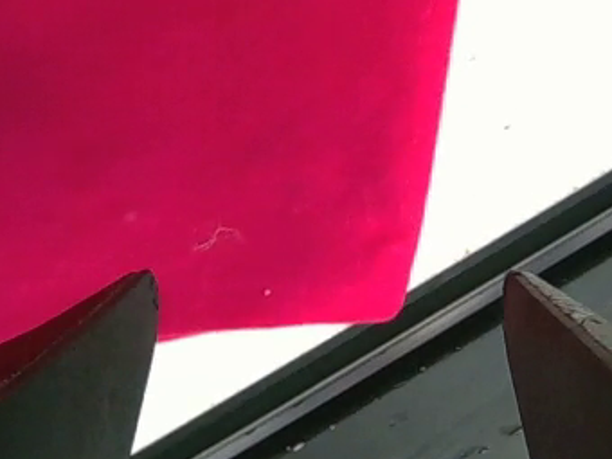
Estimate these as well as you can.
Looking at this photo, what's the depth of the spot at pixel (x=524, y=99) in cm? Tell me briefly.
The camera is 21.4 centimeters from the spot at pixel (x=524, y=99).
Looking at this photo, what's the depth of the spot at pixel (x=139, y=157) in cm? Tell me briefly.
The camera is 17.6 centimeters from the spot at pixel (x=139, y=157).
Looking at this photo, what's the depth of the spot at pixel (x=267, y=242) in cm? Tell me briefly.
The camera is 20.4 centimeters from the spot at pixel (x=267, y=242).
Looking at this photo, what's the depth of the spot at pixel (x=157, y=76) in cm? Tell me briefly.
The camera is 16.6 centimeters from the spot at pixel (x=157, y=76).
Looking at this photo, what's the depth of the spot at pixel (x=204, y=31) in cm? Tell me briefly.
The camera is 16.4 centimeters from the spot at pixel (x=204, y=31).
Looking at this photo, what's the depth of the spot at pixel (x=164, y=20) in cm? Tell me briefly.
The camera is 15.9 centimeters from the spot at pixel (x=164, y=20).
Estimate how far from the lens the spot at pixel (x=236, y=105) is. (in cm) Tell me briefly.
The camera is 17.8 centimeters from the spot at pixel (x=236, y=105).
